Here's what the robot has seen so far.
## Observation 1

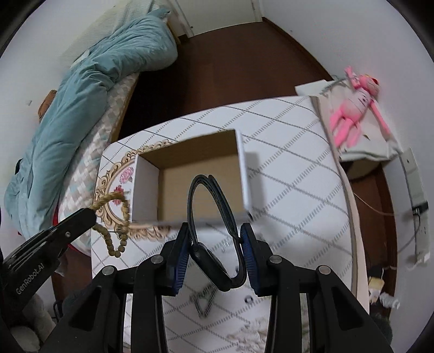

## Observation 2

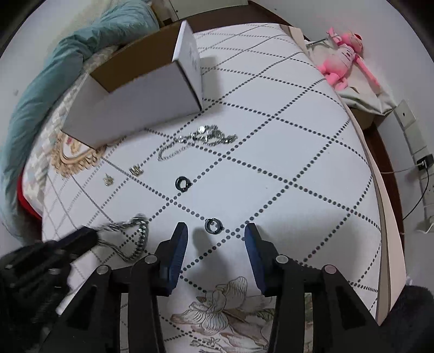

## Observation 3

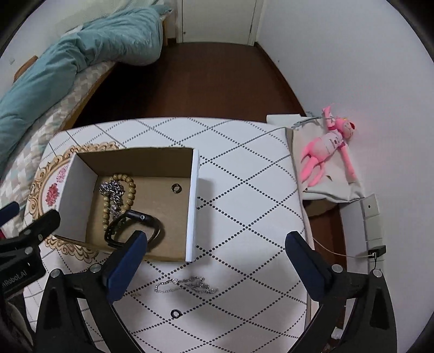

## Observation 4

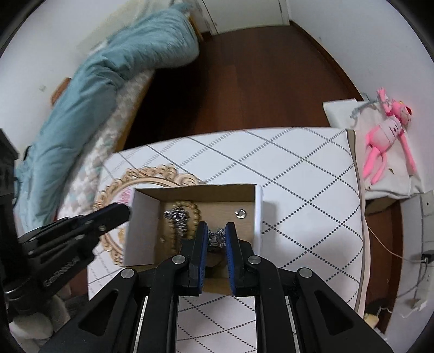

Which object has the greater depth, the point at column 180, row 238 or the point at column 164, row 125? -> Probably the point at column 164, row 125.
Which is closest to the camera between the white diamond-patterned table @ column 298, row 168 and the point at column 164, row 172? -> The white diamond-patterned table @ column 298, row 168 is in front.
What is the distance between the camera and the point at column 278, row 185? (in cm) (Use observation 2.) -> Its depth is about 13 cm.
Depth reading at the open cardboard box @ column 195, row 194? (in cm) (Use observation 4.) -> Somewhere near 23 cm.
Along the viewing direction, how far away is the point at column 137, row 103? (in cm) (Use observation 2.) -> About 14 cm.
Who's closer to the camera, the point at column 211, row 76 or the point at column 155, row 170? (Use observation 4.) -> Pretty sure it's the point at column 155, row 170.
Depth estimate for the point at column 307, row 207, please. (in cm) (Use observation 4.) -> The depth is 21 cm.
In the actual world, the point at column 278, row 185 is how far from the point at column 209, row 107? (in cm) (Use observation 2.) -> I'd say 11 cm.
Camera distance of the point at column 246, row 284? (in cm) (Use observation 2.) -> Its depth is about 12 cm.
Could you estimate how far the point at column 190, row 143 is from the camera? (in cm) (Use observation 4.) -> Close to 31 cm.
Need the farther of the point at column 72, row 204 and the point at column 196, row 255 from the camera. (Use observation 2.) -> The point at column 72, row 204 is farther.
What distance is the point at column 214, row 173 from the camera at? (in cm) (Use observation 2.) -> It's 15 cm away.
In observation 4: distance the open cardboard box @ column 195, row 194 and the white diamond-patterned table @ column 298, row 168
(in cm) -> I get 16 cm.
